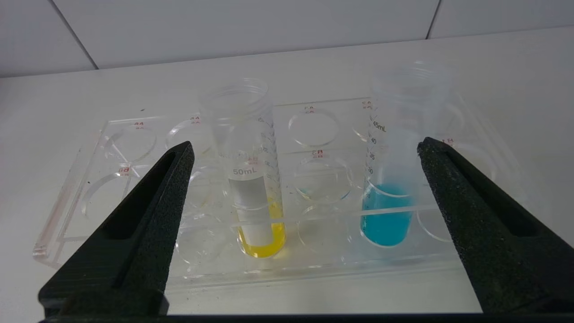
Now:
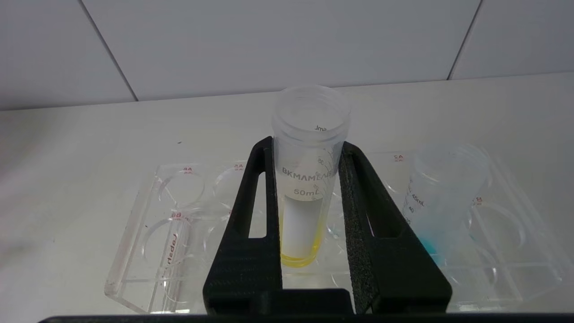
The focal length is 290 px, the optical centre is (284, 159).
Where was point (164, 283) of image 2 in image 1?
hidden
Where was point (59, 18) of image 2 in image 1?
out of view
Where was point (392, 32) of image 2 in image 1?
out of view
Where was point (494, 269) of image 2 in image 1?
hidden
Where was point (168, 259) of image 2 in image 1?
hidden
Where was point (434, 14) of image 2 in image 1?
out of view
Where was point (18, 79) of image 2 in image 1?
out of view
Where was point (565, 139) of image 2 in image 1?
out of view
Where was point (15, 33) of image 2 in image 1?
out of view
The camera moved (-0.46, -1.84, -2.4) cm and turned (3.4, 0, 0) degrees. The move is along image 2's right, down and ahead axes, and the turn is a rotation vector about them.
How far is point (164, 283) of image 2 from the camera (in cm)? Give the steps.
Match in image 1: hidden, so can't triangulate
Estimated depth ~ 22.8 cm
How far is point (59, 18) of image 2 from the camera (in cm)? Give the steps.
Match in image 1: out of view, so can't triangulate
Estimated depth ~ 29.2 cm
